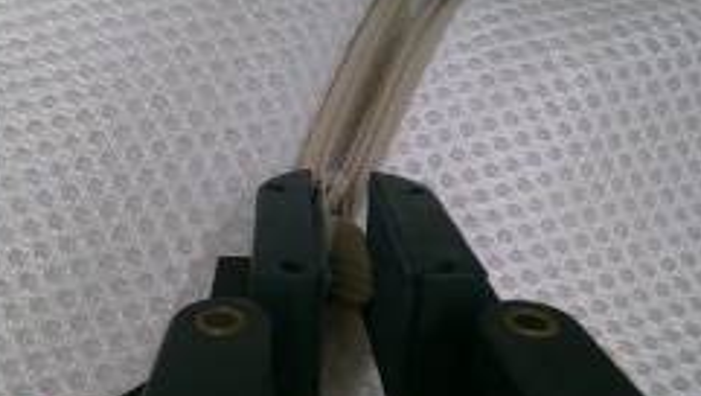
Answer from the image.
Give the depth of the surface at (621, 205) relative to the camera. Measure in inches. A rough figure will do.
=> Roughly 5 in.
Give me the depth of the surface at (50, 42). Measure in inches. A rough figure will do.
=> 5 in.
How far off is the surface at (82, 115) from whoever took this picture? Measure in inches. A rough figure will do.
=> It's 5 in away.
